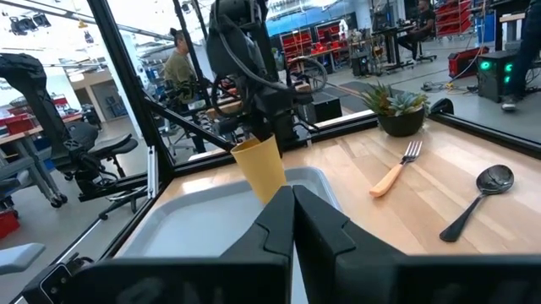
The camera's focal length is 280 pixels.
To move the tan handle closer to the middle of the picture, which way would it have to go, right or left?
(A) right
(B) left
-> (B)
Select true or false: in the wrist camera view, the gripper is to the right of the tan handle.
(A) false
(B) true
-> (A)
